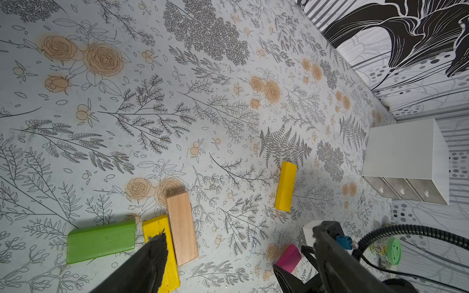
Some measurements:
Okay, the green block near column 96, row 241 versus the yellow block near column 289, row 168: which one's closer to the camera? The green block
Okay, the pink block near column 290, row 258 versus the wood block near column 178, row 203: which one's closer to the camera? The wood block
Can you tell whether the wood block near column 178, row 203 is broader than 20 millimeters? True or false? True
